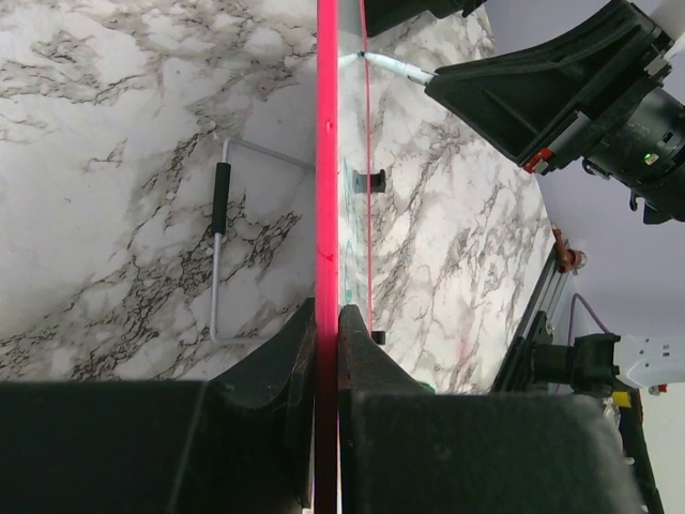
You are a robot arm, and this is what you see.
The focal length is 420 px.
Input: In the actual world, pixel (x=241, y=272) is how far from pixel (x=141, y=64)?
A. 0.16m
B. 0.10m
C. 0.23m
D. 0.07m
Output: A
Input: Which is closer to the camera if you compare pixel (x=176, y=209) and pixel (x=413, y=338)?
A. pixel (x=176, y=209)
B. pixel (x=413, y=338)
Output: A
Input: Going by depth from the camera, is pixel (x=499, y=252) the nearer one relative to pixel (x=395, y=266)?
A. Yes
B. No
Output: B
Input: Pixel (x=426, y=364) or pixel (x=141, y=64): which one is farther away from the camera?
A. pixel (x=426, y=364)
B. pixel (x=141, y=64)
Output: A
